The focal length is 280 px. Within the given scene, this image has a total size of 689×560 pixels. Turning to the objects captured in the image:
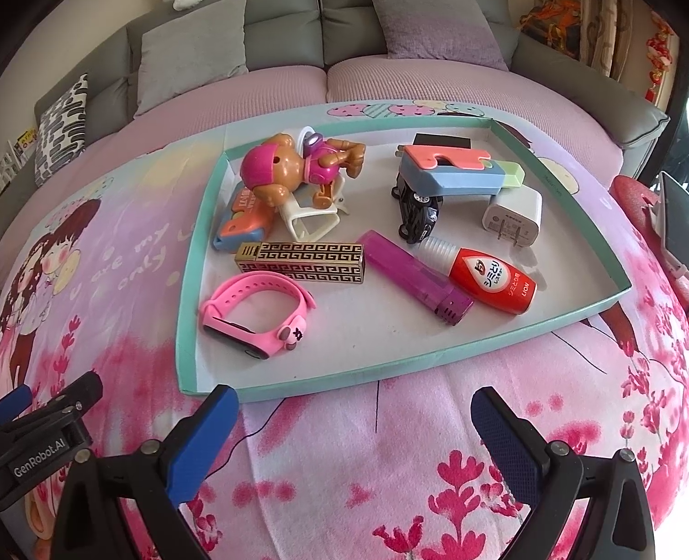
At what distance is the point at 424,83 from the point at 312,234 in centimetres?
46.6

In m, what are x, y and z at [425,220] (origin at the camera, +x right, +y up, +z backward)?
(0.048, 0.036, -0.161)

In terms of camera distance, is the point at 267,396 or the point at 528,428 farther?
the point at 267,396

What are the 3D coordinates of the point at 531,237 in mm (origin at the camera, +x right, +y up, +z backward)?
(131, 33, -165)

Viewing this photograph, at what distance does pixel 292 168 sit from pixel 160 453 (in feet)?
0.511

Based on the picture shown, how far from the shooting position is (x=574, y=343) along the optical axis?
0.432 feet

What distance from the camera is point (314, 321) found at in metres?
0.159

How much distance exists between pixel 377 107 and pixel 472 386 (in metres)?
0.367

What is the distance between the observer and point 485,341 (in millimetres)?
116

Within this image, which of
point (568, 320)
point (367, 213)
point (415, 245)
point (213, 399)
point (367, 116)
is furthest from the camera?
point (367, 116)

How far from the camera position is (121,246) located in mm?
231

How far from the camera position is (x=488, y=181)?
0.511 feet

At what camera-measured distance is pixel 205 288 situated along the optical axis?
0.561ft

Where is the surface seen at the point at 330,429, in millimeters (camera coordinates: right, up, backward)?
(-8, -73, -125)

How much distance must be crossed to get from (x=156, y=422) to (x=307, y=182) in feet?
0.586

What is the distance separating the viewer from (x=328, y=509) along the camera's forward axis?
99mm

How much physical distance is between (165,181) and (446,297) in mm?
342

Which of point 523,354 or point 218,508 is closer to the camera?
point 218,508

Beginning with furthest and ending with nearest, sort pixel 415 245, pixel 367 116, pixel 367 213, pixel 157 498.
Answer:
pixel 367 116 → pixel 367 213 → pixel 415 245 → pixel 157 498

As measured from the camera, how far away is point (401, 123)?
25.0cm

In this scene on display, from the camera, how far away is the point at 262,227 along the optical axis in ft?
0.616

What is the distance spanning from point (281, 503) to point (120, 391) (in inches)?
5.39

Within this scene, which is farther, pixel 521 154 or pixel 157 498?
pixel 521 154
